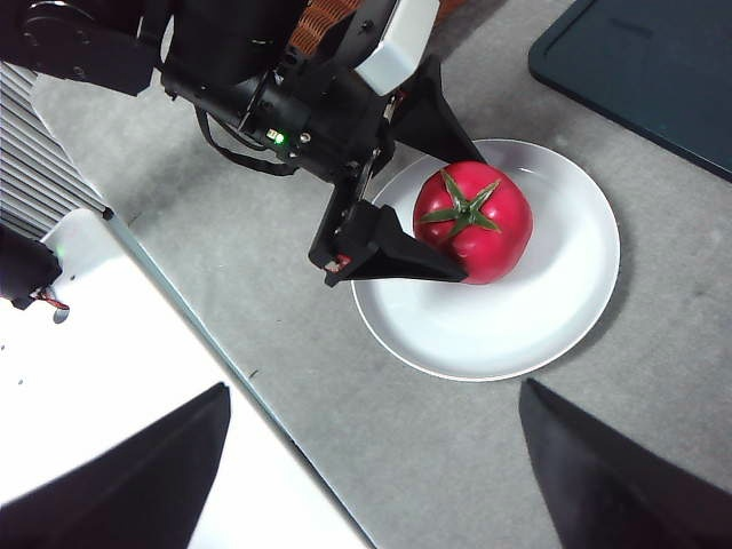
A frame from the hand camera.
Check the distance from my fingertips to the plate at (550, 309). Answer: Looks like 0.249 m.
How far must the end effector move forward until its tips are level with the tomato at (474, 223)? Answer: Close to 0.205 m.
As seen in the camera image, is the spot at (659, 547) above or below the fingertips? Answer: The spot at (659, 547) appears below the fingertips in the camera image.
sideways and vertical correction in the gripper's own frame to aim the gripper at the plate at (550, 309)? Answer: The gripper should go 0.116 m to the right and 0.075 m down.
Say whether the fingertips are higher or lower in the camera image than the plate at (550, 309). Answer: The fingertips are lower in the camera image.
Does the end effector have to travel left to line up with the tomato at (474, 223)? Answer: no
